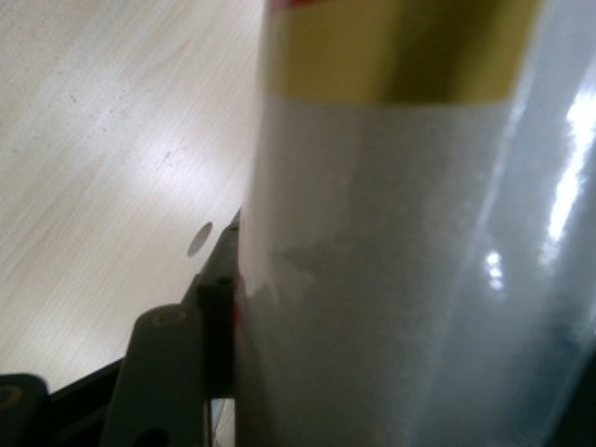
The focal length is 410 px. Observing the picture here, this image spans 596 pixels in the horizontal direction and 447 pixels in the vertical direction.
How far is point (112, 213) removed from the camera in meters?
0.288

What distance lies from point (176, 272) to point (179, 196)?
15.5cm

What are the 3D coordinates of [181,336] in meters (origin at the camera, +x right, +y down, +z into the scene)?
(-0.020, 0.019, 0.068)

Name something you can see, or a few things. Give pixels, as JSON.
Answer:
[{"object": "bag", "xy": [423, 231]}]

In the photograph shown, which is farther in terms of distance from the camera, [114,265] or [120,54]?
[114,265]

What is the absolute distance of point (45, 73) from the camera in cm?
17.4

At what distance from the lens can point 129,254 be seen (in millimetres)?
350

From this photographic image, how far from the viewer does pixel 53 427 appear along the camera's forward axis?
60 millimetres

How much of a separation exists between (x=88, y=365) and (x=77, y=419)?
402 millimetres

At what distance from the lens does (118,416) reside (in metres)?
0.052

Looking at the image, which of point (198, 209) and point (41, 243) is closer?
point (41, 243)

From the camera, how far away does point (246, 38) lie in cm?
32.4

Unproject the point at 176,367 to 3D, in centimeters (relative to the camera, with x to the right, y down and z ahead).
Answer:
(-1.8, 2.2, 6.1)

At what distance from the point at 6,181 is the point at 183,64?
130 millimetres

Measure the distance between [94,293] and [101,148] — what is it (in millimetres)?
149

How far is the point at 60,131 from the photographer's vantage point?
0.656ft

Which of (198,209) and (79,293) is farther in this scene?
(198,209)

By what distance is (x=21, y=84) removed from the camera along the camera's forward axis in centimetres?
16.6
